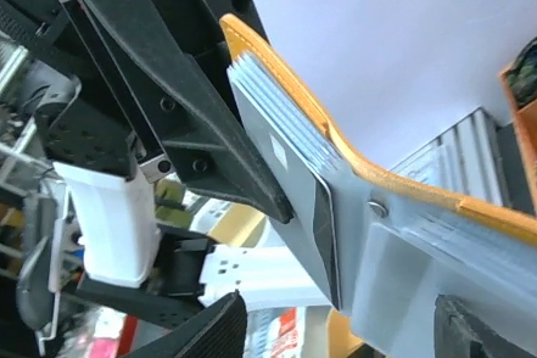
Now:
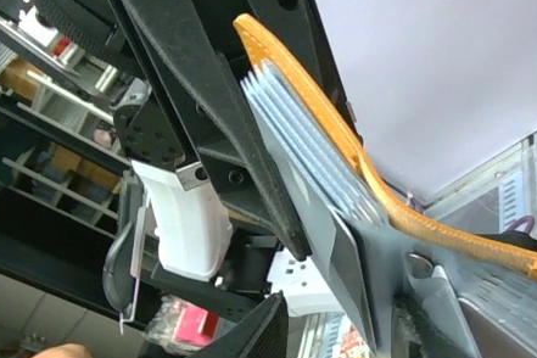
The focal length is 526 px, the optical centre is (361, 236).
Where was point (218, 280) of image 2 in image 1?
[149, 286]
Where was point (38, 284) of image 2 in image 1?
out of view
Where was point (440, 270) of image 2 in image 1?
moved
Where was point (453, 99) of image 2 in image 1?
[366, 104]
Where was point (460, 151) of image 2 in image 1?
[375, 154]
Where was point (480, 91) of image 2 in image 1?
[391, 96]
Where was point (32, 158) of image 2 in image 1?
out of view
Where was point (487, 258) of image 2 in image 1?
moved
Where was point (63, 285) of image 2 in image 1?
out of view
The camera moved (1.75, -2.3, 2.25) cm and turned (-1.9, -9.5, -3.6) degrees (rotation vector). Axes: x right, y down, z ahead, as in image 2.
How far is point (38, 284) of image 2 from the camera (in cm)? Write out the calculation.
Same point in image 1: out of view, so can't triangulate
Depth by eye ≈ 374.8 cm
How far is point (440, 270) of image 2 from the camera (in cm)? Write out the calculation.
Same point in image 1: it moved, so can't triangulate
Depth by eye ≈ 10.8 cm
